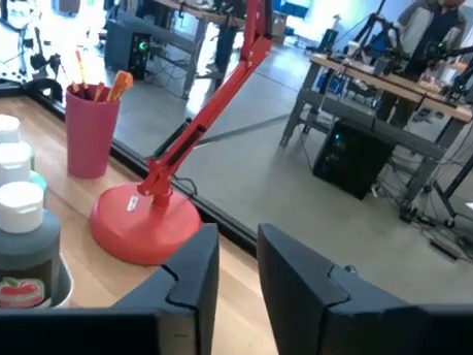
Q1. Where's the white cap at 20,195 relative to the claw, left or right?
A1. Left, as far as I can tell.

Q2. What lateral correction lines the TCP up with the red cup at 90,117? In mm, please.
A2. Looks like 183 millimetres left.

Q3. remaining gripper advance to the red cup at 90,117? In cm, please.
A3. About 37.2 centimetres, forward only.

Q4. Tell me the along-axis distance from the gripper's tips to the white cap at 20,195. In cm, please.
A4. The white cap at 20,195: 9.7 centimetres.

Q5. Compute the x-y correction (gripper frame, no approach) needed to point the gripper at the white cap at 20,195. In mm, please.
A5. Move the gripper 132 millimetres left and 26 millimetres down.

